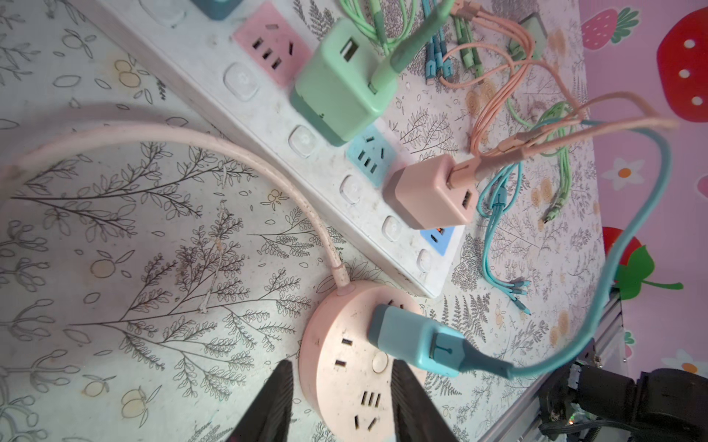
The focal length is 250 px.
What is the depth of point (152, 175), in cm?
13.6
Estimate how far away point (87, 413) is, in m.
0.12
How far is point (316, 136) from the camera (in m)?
0.15
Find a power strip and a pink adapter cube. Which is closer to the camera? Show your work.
Power strip: pixel (188, 48), depth ~ 12.0 cm
Pink adapter cube: pixel (431, 206), depth ~ 15.5 cm
Comparison: 12.0 < 15.5
Answer: power strip
